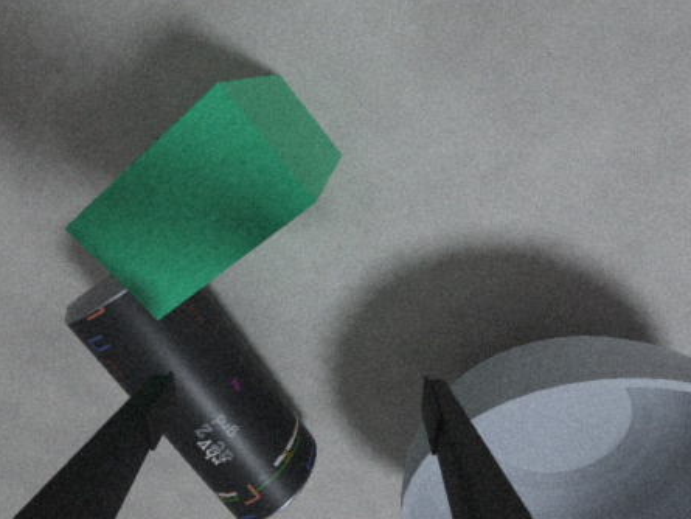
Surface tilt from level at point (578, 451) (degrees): 0 degrees
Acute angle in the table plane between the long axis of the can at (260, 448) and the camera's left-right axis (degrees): 61 degrees
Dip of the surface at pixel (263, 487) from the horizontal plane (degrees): 27 degrees
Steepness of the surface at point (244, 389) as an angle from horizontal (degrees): 71 degrees
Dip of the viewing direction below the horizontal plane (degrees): 64 degrees
